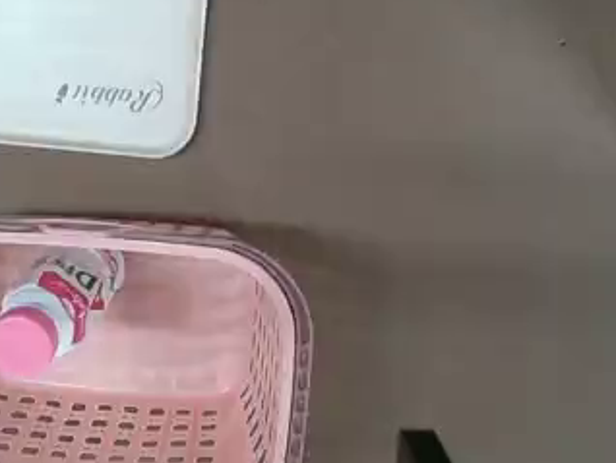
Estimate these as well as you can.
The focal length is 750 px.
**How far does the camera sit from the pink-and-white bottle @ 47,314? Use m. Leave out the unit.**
0.439

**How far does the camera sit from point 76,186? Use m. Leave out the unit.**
0.609

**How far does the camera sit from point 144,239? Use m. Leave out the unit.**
0.466

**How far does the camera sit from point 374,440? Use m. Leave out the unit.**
0.675

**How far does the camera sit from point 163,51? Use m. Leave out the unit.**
0.593

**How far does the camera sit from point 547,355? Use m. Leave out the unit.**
0.673

